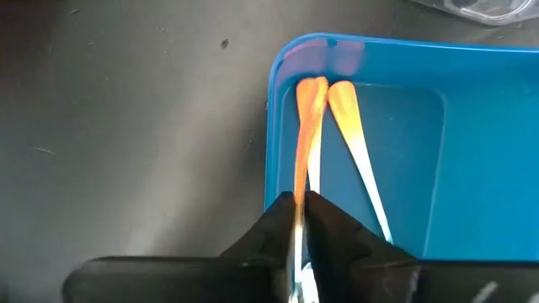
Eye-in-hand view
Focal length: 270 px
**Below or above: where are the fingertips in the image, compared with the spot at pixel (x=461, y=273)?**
Above.

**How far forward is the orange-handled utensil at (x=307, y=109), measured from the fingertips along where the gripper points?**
~6.8 centimeters.

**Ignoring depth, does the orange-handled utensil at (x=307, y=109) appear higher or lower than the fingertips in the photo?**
Higher.

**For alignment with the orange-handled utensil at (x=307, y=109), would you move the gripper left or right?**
Right.

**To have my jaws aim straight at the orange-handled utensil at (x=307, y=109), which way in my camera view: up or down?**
Up.

